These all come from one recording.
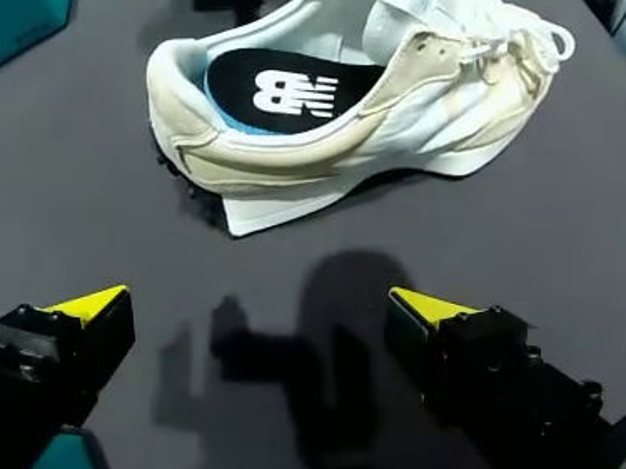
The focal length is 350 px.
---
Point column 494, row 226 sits 22 centimetres from the camera.
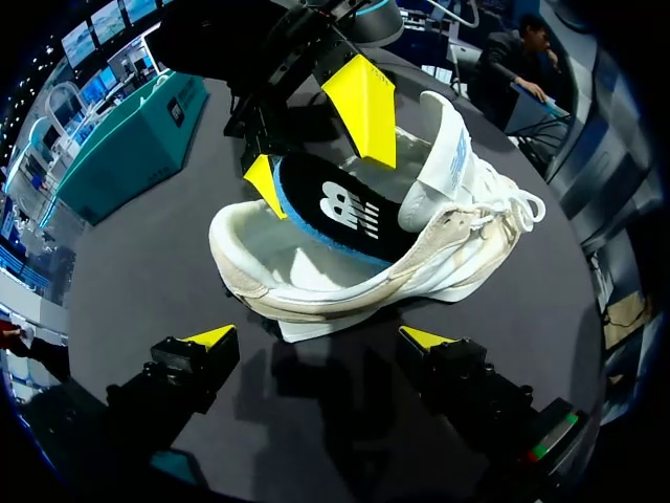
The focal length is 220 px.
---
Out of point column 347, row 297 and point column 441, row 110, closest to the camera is point column 441, row 110.
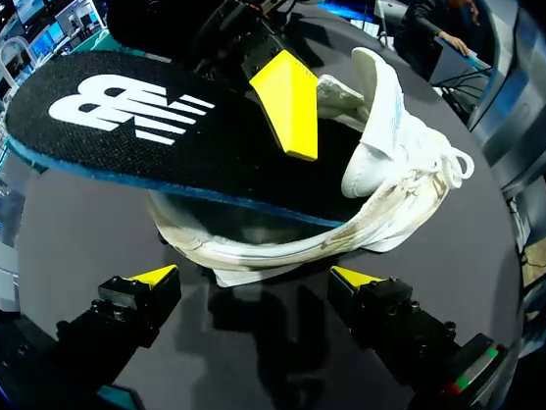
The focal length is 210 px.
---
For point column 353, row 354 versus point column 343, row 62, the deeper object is point column 343, row 62.
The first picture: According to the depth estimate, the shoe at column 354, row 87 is 18 centimetres from the camera.
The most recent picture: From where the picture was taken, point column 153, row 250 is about 19 centimetres away.
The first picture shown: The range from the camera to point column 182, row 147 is 14 centimetres.
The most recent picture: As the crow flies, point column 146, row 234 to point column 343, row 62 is 41 centimetres.
